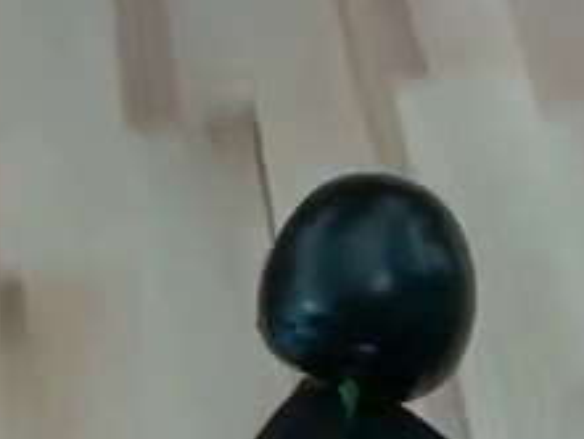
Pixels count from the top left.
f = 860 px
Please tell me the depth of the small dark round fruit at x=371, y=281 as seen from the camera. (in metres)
0.095 m

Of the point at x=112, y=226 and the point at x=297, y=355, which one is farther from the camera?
the point at x=112, y=226

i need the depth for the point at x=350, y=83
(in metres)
0.279 m

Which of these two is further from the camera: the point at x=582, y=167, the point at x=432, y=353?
the point at x=582, y=167

